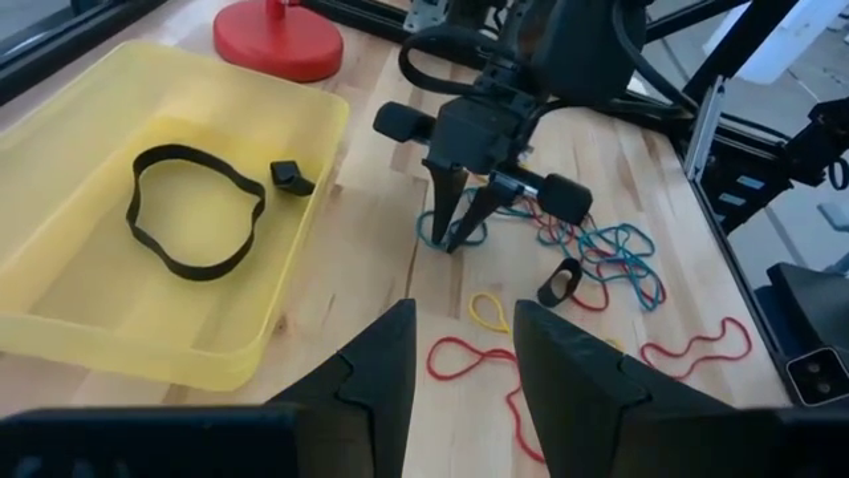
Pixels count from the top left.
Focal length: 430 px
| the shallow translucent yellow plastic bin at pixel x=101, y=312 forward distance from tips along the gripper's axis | 6 inches. |
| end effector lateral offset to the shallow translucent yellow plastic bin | Left by 9 inches. |
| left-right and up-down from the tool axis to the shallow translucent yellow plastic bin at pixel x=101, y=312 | Left by 9 inches and down by 3 inches. |
